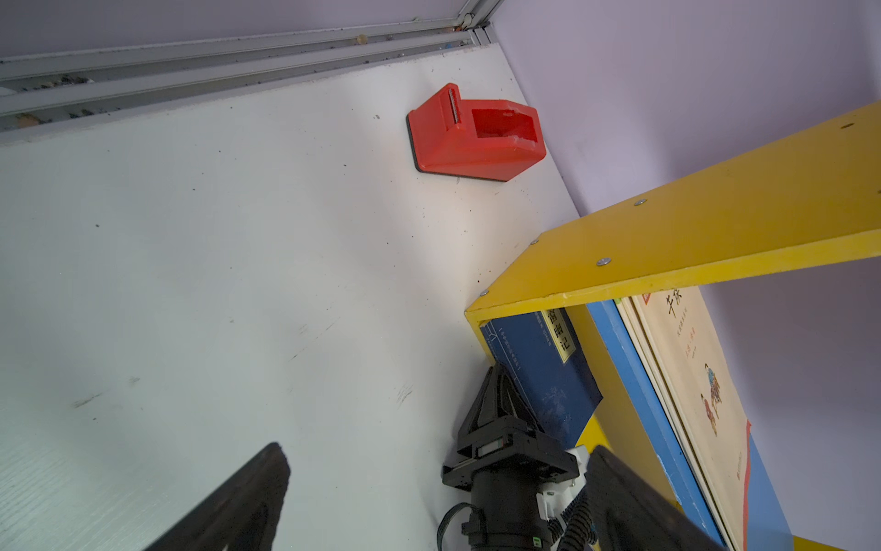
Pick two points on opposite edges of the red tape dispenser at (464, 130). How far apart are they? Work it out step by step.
True size ~ 15.5 cm
Edges: (407, 124), (543, 140)
Size in the image = sqrt((543 - 407)**2 + (140 - 124)**2) = 137 px
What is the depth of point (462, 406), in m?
0.310
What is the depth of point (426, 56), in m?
0.372
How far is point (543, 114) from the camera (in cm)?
51.1
